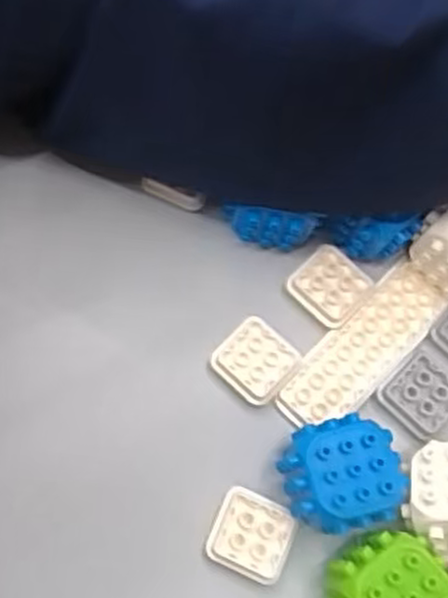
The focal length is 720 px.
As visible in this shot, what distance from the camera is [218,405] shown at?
0.918 feet

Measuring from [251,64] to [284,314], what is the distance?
0.356ft

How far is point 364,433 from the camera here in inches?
9.84

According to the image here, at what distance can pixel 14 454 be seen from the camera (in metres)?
0.263

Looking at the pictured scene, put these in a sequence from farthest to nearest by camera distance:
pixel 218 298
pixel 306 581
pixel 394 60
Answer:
pixel 218 298 > pixel 306 581 > pixel 394 60

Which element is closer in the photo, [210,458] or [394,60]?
[394,60]

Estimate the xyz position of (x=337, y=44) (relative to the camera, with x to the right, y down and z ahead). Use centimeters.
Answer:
(3.1, -7.2, 21.4)

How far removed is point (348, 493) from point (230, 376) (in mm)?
62

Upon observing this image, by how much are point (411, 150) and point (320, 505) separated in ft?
0.387

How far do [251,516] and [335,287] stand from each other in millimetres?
96

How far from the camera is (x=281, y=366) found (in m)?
0.280

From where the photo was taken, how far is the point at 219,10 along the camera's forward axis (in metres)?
0.207

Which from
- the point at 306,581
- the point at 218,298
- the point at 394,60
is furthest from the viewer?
the point at 218,298

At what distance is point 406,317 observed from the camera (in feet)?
0.979

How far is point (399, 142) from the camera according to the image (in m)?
0.236

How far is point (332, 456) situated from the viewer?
245 millimetres

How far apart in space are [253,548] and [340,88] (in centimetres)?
15.6

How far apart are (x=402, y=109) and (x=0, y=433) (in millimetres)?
178

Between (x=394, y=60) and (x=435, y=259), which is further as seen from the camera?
(x=435, y=259)

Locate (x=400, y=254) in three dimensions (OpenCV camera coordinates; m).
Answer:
(0.070, -0.017, 0.305)

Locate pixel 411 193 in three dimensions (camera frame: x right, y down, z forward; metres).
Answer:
(0.062, -0.035, 0.255)

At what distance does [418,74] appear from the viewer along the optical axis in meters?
0.219
